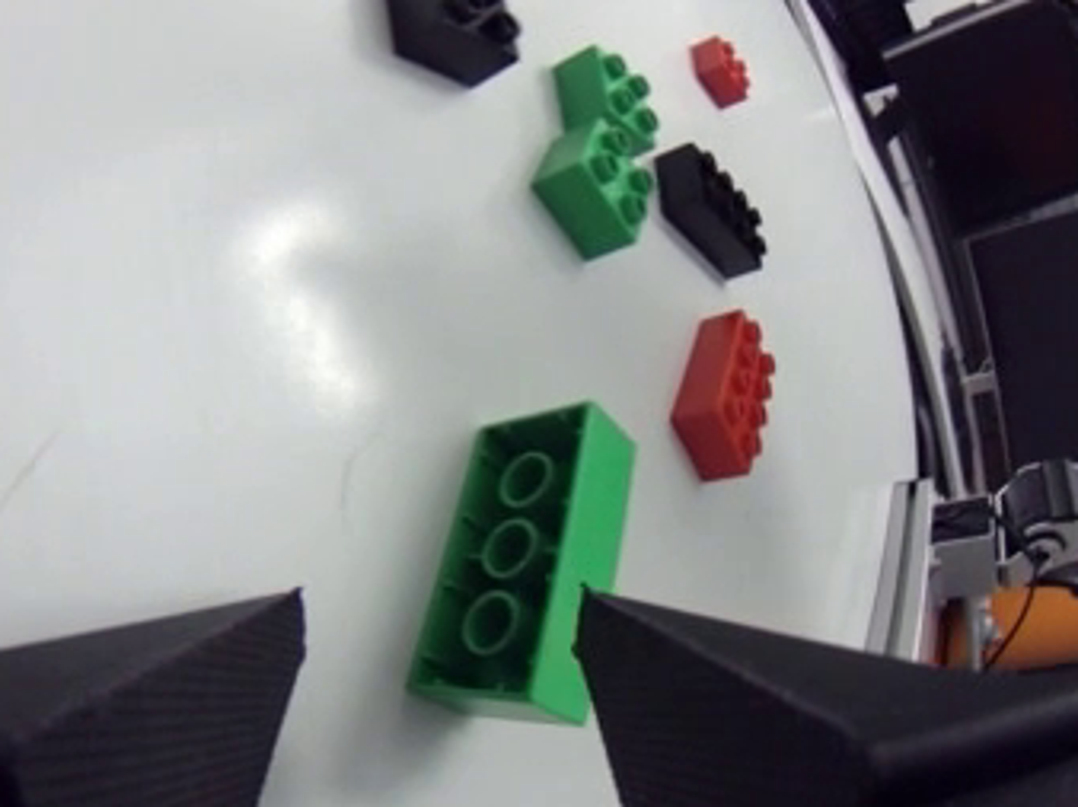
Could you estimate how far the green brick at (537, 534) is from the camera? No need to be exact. Depth: 15 centimetres.
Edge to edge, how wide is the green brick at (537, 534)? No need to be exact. The green brick at (537, 534): about 4 centimetres.
